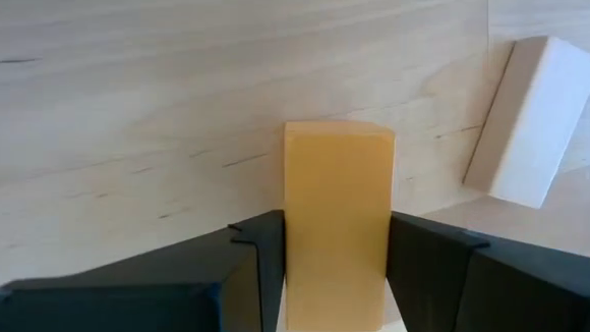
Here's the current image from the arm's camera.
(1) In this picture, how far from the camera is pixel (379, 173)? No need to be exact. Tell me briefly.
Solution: Pixel (379, 173) has a depth from the camera of 0.09 meters.
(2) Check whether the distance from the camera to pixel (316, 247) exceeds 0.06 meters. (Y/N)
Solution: Y
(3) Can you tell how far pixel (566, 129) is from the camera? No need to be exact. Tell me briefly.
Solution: Measured from the camera, pixel (566, 129) is 0.11 meters away.
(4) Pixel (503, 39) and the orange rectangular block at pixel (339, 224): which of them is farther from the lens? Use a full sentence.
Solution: Looking at pixel (503, 39) and the orange rectangular block at pixel (339, 224), the one further back is pixel (503, 39).
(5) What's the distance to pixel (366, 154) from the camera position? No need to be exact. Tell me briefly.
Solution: The distance from the camera to pixel (366, 154) is 0.08 meters.
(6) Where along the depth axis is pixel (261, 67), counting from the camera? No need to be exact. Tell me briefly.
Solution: Pixel (261, 67) is at a depth of 0.10 meters.
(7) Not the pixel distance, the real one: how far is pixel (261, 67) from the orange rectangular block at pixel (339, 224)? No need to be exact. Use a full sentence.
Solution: Between pixel (261, 67) and the orange rectangular block at pixel (339, 224), the distance is 0.05 meters.
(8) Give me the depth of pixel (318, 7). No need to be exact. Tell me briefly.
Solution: From the lens, pixel (318, 7) is about 0.10 meters away.
